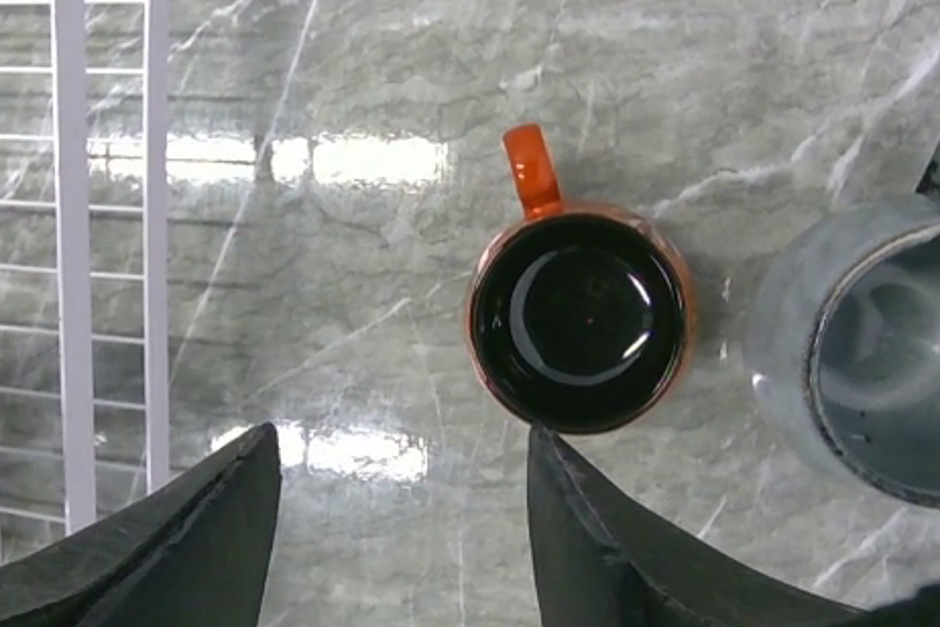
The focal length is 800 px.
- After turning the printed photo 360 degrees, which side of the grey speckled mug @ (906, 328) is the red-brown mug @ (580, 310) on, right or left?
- left
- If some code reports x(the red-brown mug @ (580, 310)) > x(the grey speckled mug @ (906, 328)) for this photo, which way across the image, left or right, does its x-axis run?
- left
